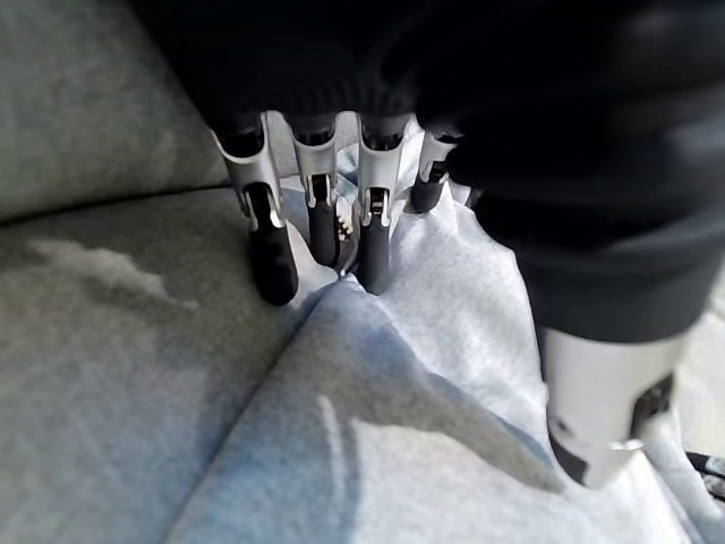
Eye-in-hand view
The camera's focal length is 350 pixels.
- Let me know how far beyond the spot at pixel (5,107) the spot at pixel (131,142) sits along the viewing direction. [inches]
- Around 0.9 in, I think.
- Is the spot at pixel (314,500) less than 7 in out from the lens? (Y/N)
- Y
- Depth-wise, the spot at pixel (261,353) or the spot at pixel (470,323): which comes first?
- The spot at pixel (261,353) is closer to the camera.
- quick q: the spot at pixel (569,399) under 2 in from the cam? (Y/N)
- N
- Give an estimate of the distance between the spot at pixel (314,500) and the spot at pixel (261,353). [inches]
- 1.6 in
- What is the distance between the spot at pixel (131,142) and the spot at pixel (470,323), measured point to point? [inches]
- The distance is about 4.9 in.
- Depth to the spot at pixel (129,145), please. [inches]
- The depth is 3.4 in.
